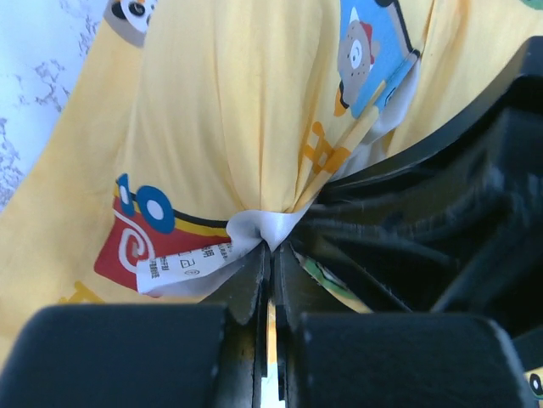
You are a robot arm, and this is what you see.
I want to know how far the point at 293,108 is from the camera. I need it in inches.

Approx. 5.2 inches.

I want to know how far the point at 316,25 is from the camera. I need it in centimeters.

Approx. 12.9 centimeters.

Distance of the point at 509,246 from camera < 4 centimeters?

No.

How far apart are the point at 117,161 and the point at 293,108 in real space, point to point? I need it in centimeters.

Approx. 10.4 centimeters.

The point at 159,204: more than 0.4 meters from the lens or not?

No.

